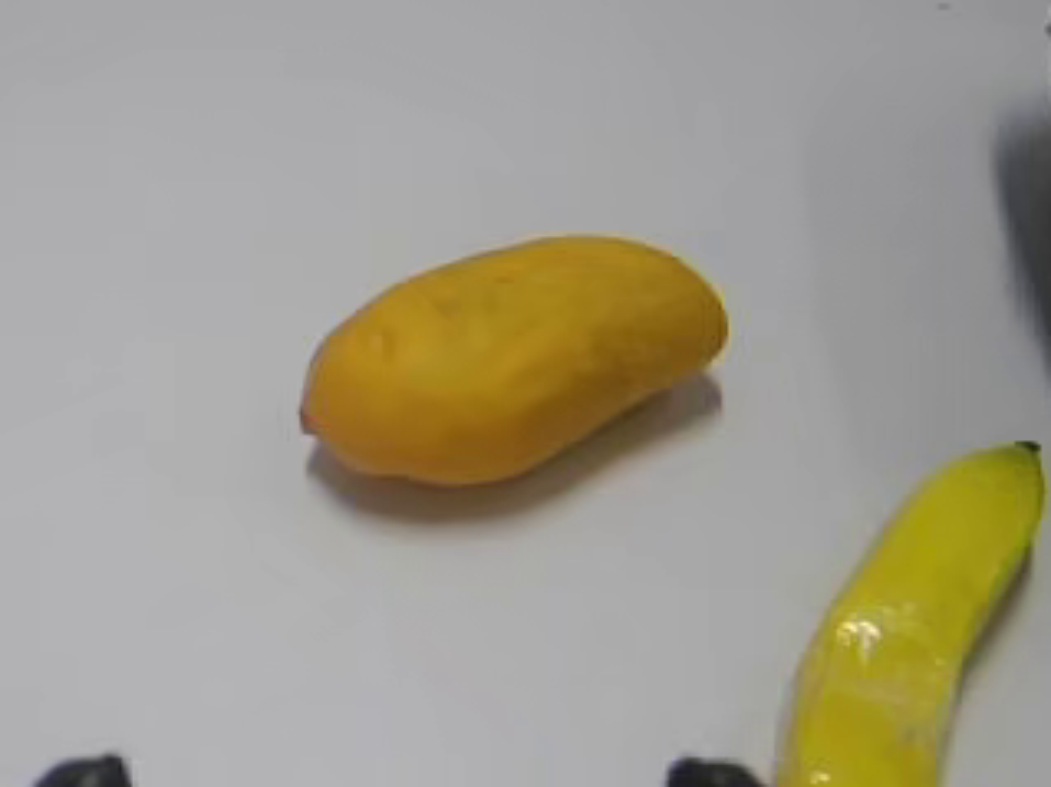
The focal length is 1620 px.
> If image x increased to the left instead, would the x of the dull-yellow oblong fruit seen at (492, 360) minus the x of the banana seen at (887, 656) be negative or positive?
positive
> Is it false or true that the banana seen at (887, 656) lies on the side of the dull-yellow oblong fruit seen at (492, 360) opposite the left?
true
